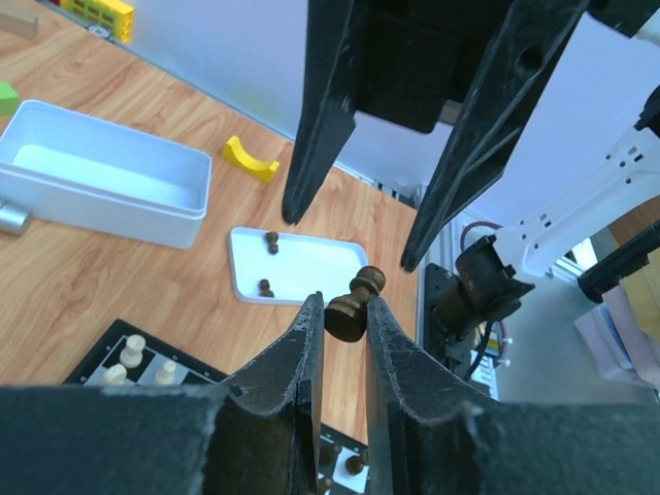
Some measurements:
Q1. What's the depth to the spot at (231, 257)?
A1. 20.6 in

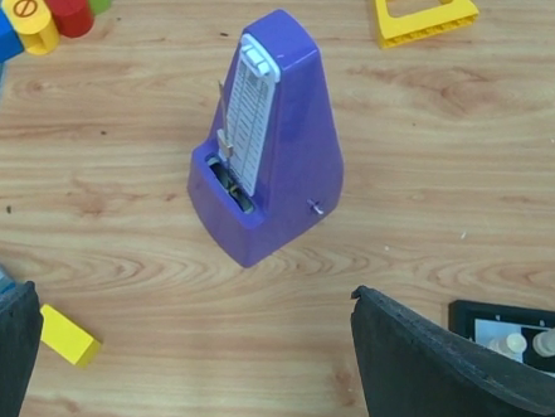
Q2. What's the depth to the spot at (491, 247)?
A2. 18.5 in

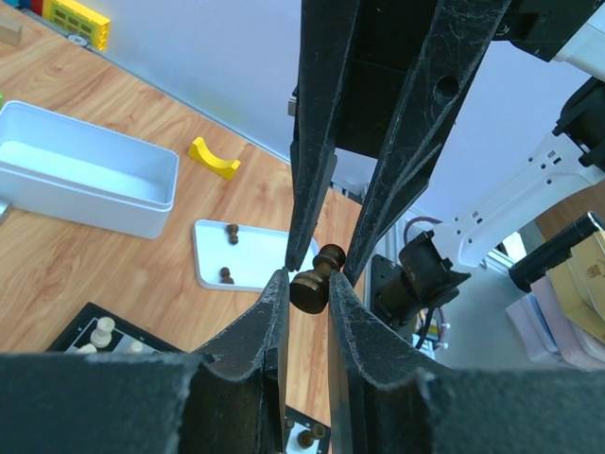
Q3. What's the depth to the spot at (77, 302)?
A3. 16.1 in

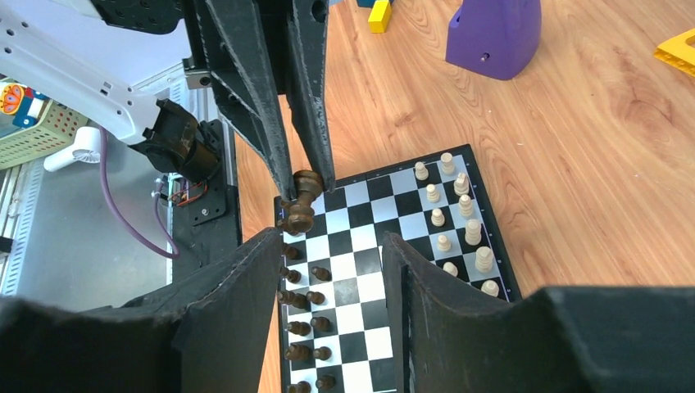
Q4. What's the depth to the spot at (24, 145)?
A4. 29.1 in

